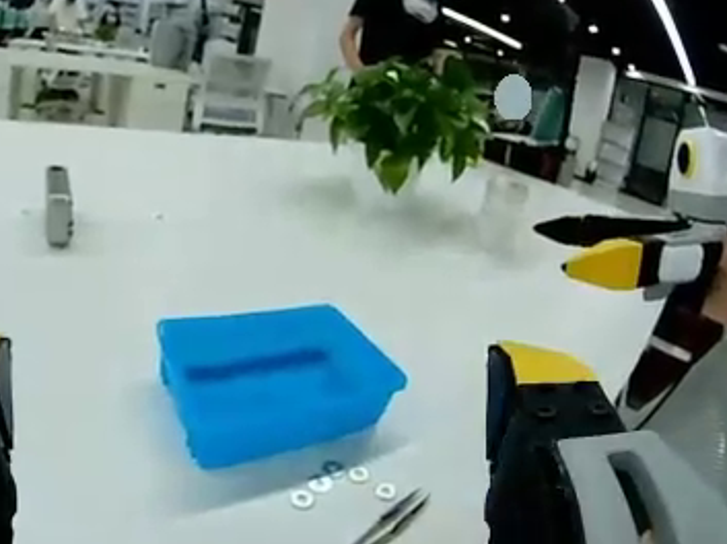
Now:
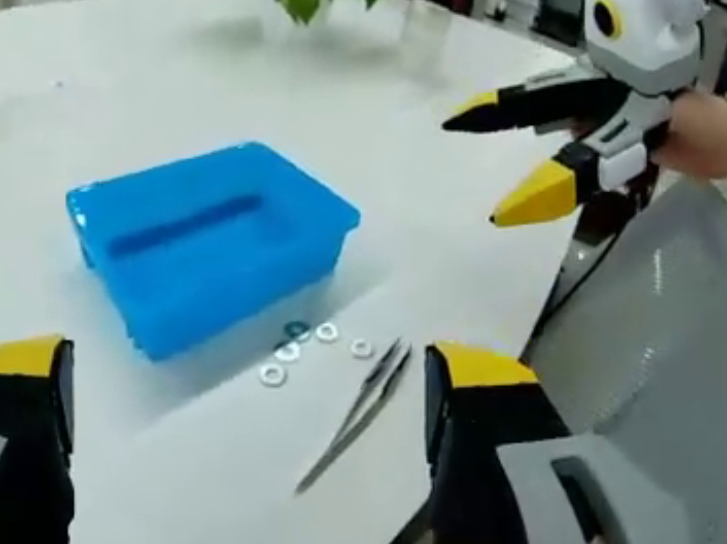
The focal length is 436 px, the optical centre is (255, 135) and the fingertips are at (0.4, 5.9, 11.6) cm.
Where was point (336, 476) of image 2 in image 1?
out of view
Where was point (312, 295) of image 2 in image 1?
[352, 442]
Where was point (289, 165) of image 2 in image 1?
[354, 330]
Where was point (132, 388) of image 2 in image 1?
[181, 486]
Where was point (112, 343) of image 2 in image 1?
[171, 448]
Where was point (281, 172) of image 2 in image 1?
[346, 334]
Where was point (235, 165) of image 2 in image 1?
[308, 323]
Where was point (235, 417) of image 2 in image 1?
[263, 526]
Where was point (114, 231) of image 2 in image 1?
[193, 359]
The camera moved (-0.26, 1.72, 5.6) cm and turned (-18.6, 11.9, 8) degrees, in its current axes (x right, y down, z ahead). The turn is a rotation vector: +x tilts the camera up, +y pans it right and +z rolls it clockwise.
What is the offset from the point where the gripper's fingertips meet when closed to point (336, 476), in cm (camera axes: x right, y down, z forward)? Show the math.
Match in image 1: out of view, so can't triangulate
Depth ≈ 16.8 cm
Right of the camera ≈ 4.1 cm
Down from the camera ≈ 17.2 cm
Offset = (right, down, depth) − fingertips = (4.1, 17.2, 16.8) − (0.4, 5.9, 11.6) = (3.7, 11.3, 5.2) cm
Would closing now pinch that exact spot? no
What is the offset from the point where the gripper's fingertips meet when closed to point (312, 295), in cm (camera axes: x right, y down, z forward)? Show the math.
Match in image 1: (352, 442)
Lens distortion: too large to triangulate
Depth ≈ 28.5 cm
Right of the camera ≈ 3.9 cm
Down from the camera ≈ 11.0 cm
Offset = (right, down, depth) − fingertips = (3.9, 11.0, 28.5) − (0.4, 5.9, 11.6) = (3.5, 5.1, 16.9) cm
Would closing now pinch that exact spot? no
